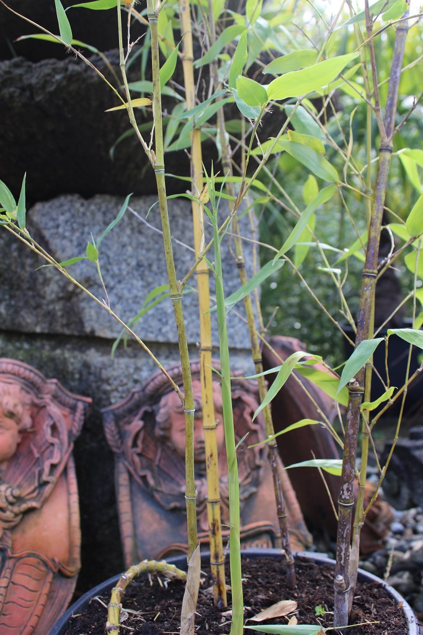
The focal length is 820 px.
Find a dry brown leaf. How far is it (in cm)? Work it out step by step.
Location: (275, 610)
Edge pixels: (249, 619), (296, 603)
Size in pixels = √((296 - 249)² + (619 - 603)²) = 50 px
Actual size ≈ 4.3 cm
Depth = focal length × actual size / size in pixels = 820 × 4.3 / 50 = 70.5 cm
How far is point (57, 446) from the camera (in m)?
0.969
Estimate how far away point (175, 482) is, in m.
1.014
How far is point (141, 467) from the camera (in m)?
1.014
